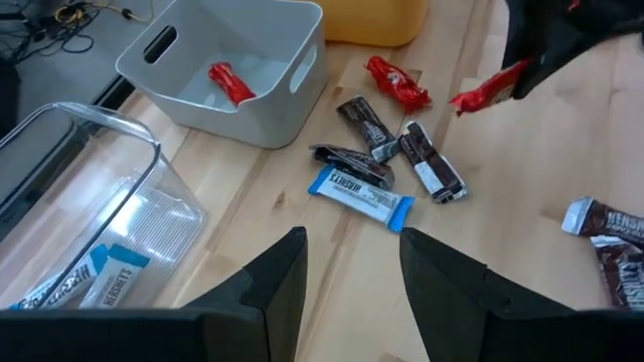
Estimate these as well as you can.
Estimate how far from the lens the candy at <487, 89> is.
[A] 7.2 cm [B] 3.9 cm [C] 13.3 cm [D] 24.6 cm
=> D
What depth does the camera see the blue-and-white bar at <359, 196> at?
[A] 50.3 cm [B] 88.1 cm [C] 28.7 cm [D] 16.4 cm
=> C
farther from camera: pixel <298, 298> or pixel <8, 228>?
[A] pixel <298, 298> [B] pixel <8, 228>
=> B
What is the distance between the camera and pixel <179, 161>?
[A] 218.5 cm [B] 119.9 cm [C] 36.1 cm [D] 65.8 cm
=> C
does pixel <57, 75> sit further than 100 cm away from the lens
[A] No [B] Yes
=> B
